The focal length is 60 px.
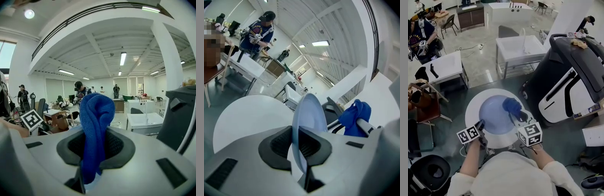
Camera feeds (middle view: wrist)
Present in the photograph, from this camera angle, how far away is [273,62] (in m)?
2.15

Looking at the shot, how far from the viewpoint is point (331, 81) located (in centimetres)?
404.0

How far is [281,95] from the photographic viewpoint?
2225mm

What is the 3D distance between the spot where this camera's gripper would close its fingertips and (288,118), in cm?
29.4

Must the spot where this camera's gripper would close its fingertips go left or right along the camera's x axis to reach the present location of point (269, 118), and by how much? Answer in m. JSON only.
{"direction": "left", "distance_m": 0.153}

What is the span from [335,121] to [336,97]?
2.694 feet

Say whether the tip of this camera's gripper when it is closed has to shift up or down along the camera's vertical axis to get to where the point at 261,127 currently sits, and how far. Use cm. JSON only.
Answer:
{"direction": "down", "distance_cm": 7.5}

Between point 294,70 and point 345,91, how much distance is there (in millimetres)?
4370

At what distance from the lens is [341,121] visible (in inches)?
7.77

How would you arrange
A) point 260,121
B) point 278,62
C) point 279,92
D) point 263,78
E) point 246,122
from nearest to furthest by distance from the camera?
point 246,122, point 260,121, point 279,92, point 263,78, point 278,62

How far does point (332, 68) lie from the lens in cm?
309.0

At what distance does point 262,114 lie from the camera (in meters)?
0.23

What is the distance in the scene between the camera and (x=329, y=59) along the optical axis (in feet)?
8.39

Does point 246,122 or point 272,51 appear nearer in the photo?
point 246,122

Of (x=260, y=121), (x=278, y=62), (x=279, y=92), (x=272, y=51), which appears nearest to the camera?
(x=260, y=121)

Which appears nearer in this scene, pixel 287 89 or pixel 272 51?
pixel 287 89

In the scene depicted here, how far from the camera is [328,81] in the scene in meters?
4.21

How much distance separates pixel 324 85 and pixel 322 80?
458mm

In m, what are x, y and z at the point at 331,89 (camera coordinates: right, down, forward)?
(0.703, -0.194, 1.339)

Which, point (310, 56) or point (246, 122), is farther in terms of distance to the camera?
point (310, 56)

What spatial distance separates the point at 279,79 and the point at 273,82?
929 millimetres

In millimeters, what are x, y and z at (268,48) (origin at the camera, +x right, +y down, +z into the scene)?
(-2365, -3858, 3112)

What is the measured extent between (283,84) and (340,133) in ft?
9.95

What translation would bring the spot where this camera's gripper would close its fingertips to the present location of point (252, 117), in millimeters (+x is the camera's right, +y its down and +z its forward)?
(-197, 31, 72)

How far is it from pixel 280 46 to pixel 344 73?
4.73 metres

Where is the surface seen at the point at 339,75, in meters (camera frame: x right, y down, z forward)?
(2.228, -1.272, 3.088)

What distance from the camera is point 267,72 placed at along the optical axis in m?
2.35
